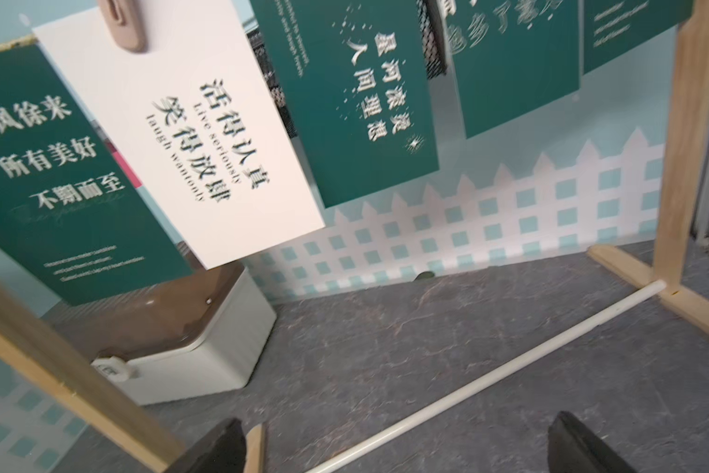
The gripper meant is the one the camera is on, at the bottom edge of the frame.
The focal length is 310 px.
The gap between the jaw tips and the white rod is about 0.362 m.
